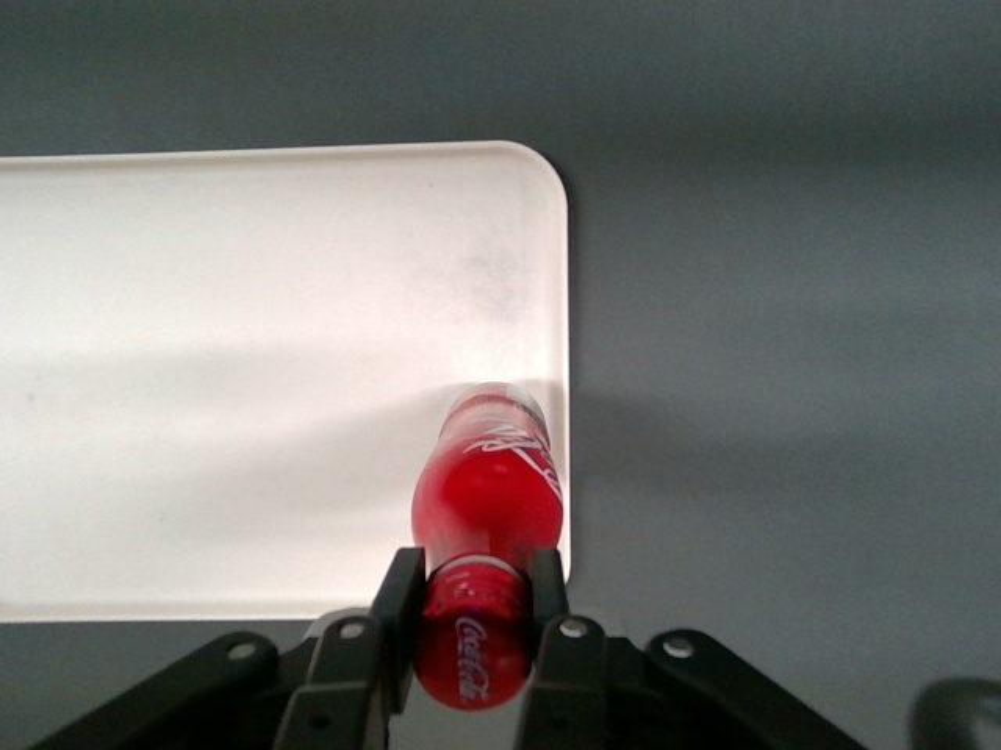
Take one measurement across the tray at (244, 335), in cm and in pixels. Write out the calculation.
Physical size ≈ 27.3 cm
Edges: (280, 151), (285, 618)
Size in pixels = √((285 - 280)² + (618 - 151)²) = 467 px
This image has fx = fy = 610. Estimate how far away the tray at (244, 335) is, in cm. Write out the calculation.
Distance from the camera = focal length × physical size / size in pixels = 610 × 27.3 / 467 = 35.7 cm
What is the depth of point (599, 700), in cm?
8.3
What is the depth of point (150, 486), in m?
0.352
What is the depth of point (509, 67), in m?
0.307
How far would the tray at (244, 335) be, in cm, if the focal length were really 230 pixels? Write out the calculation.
Distance from the camera = focal length × physical size / size in pixels = 230 × 27.3 / 467 = 13.4 cm
